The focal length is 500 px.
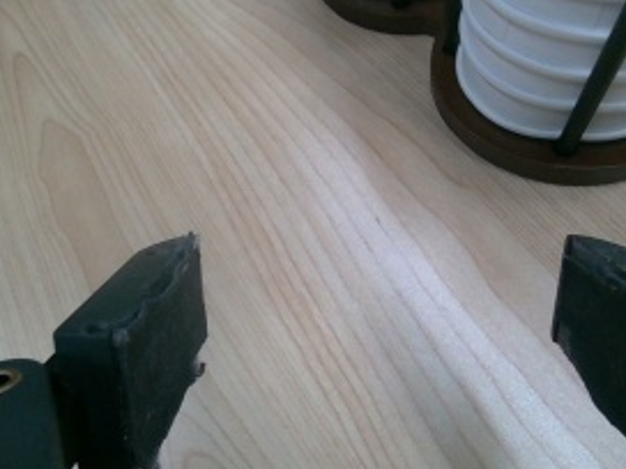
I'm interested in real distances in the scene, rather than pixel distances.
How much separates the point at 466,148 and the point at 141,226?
5.19 inches

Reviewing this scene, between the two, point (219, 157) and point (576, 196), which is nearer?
point (576, 196)

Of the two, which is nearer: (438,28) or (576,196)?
(576,196)

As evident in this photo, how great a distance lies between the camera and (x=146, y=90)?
9.47 inches

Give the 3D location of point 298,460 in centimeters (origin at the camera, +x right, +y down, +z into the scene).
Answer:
(-0.4, 6.8, 15.0)

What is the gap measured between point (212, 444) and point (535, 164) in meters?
0.14

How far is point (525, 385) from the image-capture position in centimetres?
14.8

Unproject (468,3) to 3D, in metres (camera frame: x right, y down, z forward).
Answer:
(0.052, -0.078, 0.166)

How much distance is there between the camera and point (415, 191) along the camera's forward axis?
7.39 inches

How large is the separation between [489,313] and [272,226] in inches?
3.32

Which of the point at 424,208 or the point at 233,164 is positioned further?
the point at 233,164

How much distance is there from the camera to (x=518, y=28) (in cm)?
14.6

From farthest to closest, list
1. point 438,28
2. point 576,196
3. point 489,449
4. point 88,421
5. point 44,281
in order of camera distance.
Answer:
point 438,28
point 44,281
point 576,196
point 489,449
point 88,421

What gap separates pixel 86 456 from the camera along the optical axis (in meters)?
0.07

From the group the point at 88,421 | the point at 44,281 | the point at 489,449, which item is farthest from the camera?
the point at 44,281

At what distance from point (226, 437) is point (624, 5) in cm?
16.2

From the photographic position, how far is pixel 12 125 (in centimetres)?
24.6

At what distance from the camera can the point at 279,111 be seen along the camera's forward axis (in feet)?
0.72

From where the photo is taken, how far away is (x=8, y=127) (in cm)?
24.5

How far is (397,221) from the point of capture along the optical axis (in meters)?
0.18

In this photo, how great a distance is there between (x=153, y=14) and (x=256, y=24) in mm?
60

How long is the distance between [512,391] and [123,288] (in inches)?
4.75

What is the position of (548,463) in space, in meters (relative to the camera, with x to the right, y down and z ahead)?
(0.067, 0.065, 0.137)
